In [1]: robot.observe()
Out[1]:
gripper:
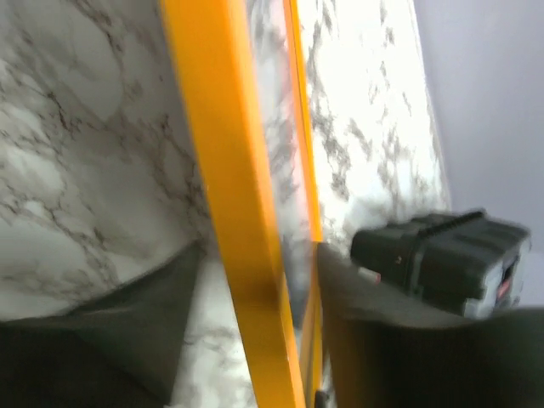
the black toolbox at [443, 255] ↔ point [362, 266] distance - 14 cm
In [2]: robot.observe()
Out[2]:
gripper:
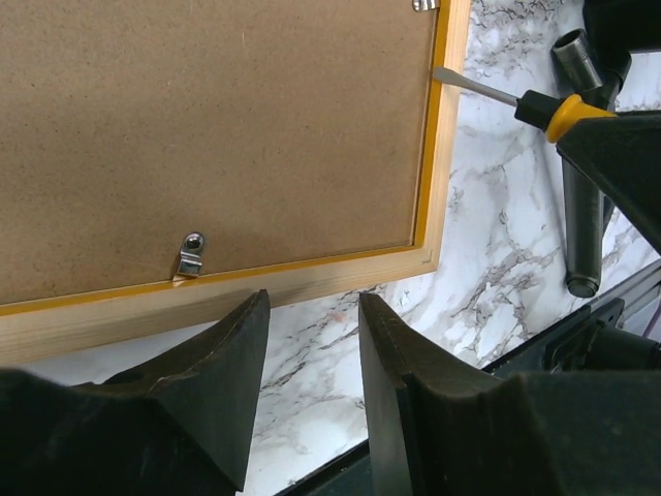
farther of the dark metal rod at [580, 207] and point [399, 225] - The dark metal rod at [580, 207]
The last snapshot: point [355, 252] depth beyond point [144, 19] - 8 cm
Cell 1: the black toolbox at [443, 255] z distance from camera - 48 cm
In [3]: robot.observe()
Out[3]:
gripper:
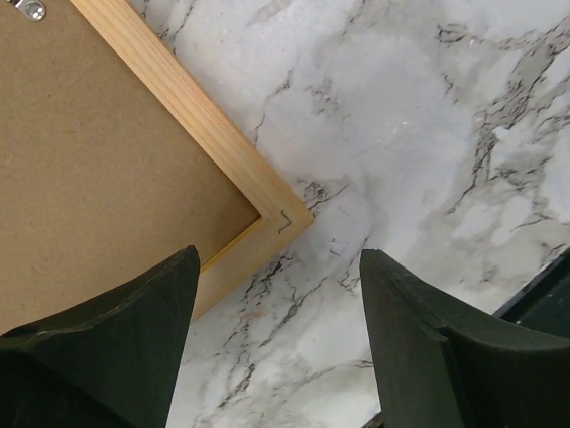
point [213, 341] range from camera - 19 cm
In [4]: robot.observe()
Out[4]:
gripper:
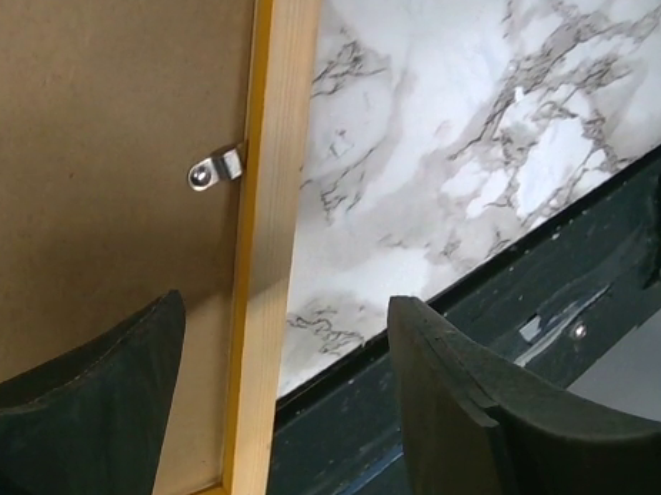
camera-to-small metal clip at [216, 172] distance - 16 cm
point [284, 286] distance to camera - 18 cm
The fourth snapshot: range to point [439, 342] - 11 cm
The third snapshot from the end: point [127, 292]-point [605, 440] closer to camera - Point [605, 440]
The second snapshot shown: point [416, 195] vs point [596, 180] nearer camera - Point [596, 180]
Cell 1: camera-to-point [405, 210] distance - 73 cm
